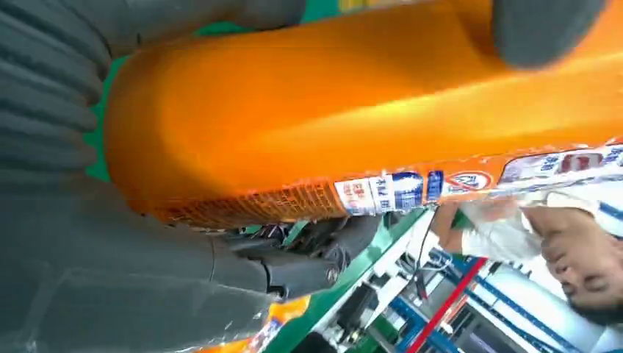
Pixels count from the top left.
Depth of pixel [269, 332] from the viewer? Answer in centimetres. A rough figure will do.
44 cm.
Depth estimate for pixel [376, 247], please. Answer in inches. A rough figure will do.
30 in.
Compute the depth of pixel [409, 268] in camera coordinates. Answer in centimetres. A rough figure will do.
91 cm.
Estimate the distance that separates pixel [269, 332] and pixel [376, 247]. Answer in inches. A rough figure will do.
15 in.
